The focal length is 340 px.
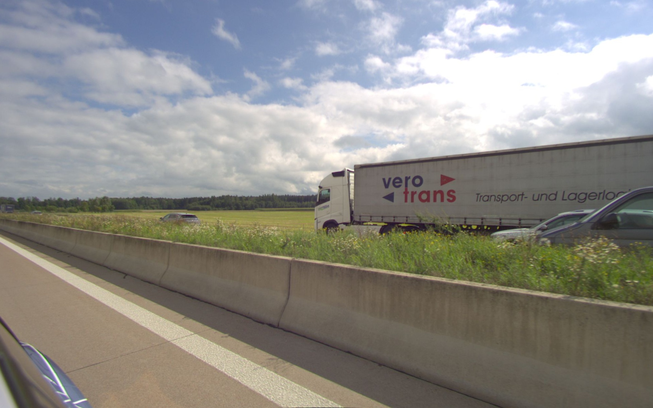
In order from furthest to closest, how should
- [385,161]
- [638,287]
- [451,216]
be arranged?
1. [385,161]
2. [451,216]
3. [638,287]

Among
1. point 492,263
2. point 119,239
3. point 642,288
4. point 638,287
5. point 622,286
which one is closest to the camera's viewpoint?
point 638,287

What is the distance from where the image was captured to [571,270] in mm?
3188

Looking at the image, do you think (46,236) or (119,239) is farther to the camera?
(46,236)

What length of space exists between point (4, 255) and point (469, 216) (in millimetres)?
16694

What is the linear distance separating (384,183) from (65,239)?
1314 cm

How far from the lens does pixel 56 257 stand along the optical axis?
1062 cm

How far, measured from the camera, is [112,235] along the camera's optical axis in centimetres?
894

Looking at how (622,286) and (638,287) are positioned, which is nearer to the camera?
(638,287)

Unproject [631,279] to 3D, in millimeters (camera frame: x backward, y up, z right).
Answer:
(-2400, -529, 2193)

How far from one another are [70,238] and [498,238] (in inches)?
523

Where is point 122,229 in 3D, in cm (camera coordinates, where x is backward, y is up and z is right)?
(-933, -71, -546)

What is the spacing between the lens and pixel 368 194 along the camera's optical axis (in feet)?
56.3

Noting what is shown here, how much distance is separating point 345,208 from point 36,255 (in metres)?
12.8

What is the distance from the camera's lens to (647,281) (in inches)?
106

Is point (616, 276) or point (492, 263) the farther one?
point (492, 263)

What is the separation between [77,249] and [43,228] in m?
6.09

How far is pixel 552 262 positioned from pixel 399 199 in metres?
12.6

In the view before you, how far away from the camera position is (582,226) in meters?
3.56

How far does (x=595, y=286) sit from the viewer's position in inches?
99.7

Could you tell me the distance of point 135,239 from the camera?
7756 mm

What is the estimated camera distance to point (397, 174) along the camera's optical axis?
16.1 meters

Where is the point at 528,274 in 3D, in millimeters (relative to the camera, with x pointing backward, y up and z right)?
(-2966, -613, 1805)
